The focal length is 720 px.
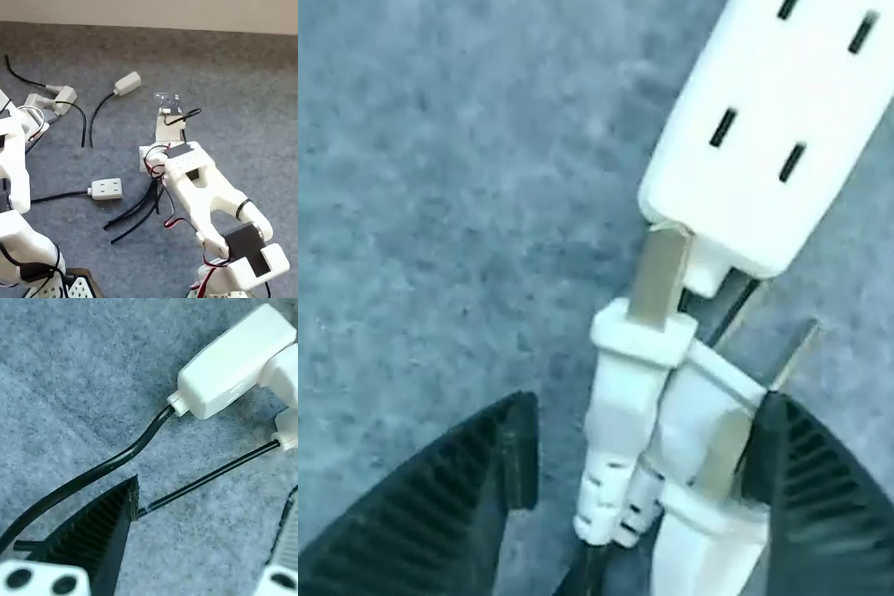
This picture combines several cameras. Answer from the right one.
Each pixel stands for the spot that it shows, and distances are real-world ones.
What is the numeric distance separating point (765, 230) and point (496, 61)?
61 mm

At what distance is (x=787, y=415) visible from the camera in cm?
11.6

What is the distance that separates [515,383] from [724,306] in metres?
0.042

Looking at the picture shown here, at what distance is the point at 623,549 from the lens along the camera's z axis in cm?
13.6

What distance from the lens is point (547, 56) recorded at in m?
0.133

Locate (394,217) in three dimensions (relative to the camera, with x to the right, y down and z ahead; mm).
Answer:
(-39, -16, 138)

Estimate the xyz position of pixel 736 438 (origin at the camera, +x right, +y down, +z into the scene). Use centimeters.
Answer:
(2.3, 2.3, 11.8)

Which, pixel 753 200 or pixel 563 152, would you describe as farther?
pixel 563 152

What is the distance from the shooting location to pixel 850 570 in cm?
8.6

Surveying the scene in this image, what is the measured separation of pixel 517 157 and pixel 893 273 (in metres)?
0.071

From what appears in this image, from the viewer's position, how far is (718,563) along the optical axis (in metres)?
0.118

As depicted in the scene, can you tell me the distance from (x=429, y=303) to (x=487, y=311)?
0.011 m

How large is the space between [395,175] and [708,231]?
2.48 inches

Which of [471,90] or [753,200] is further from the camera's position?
[471,90]

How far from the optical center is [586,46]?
0.433 ft

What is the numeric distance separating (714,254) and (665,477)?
0.127 ft

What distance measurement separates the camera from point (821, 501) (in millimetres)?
97

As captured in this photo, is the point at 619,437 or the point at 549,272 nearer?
the point at 619,437

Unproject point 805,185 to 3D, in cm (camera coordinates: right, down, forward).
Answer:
(3.2, -1.7, 11.1)

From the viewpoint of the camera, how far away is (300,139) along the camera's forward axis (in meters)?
0.140

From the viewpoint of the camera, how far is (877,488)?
0.324 feet
